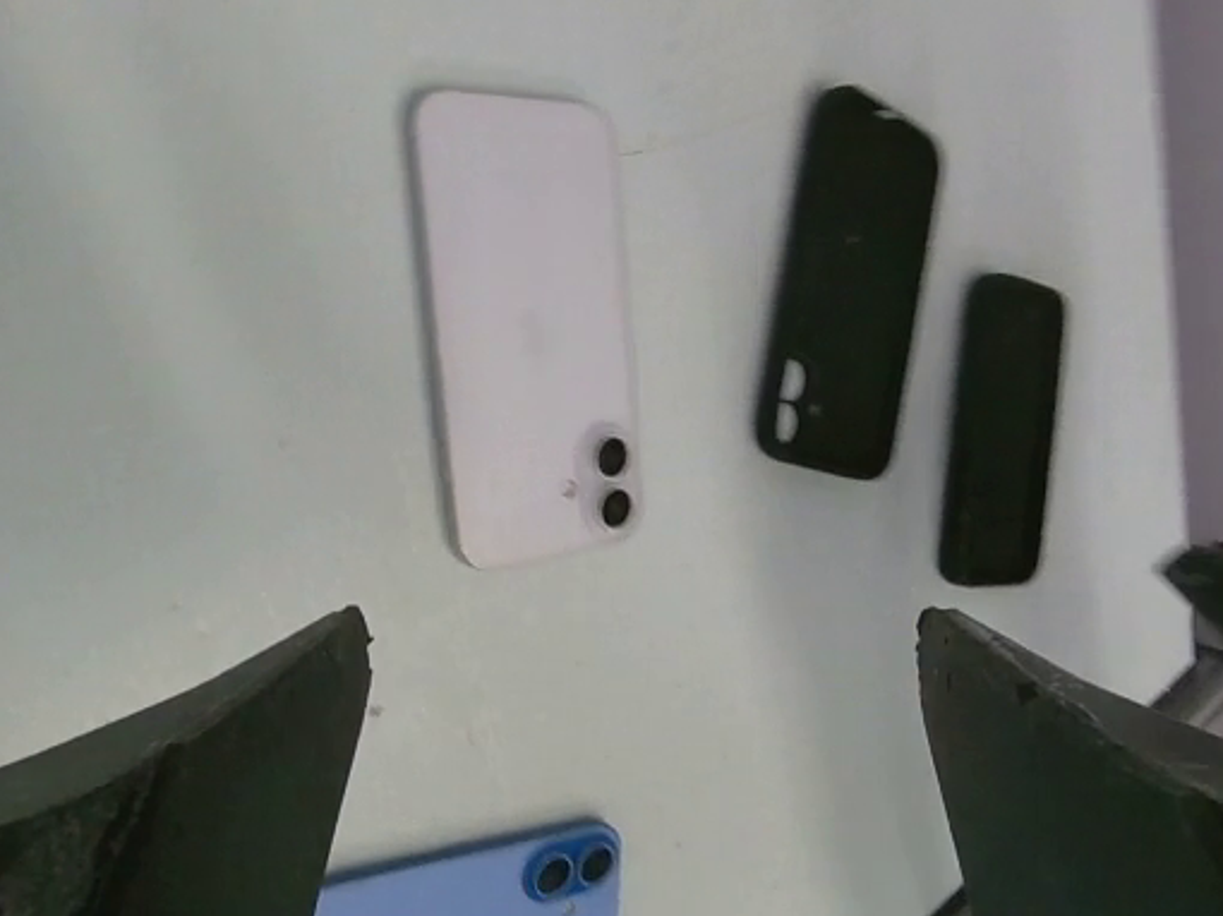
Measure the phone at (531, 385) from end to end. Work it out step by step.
True span ≈ 14.8 cm
Edge pixels: (507, 93), (546, 557)
Span in the image = √((546 - 507)² + (557 - 93)²) = 466 px
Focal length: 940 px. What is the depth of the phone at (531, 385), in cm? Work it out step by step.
Depth = focal length · true span / span in the image = 940 · 14.8 / 466 = 29.9 cm
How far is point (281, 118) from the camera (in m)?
0.251
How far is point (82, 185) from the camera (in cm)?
22.6
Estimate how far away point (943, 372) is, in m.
0.436
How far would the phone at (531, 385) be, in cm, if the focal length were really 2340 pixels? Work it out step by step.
Depth = focal length · true span / span in the image = 2340 · 14.8 / 466 = 74.3 cm
